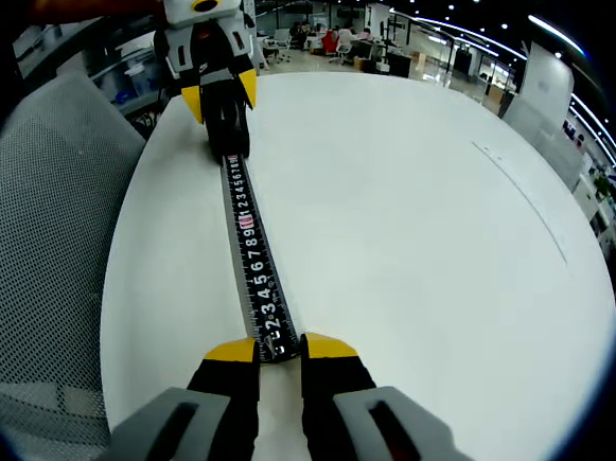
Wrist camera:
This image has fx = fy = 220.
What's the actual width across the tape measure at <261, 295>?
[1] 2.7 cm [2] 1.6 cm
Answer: [1] 2.7 cm
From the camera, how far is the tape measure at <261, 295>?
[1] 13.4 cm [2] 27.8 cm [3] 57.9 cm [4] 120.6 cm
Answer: [1] 13.4 cm
